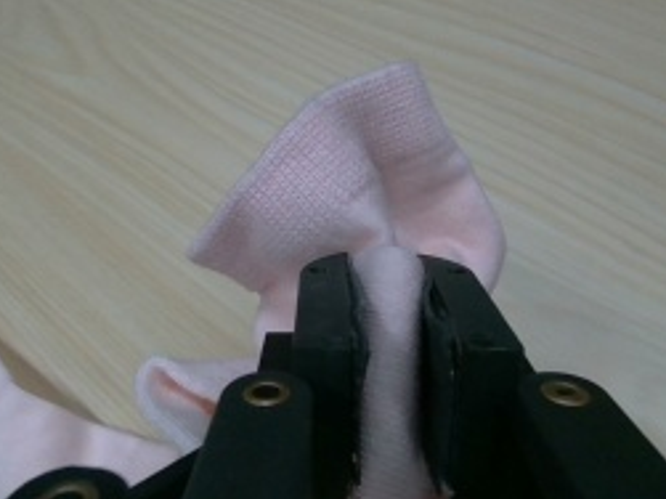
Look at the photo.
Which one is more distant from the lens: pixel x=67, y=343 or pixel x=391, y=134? Pixel x=67, y=343.
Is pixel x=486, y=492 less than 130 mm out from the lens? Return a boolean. True
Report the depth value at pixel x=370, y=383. 91 mm.
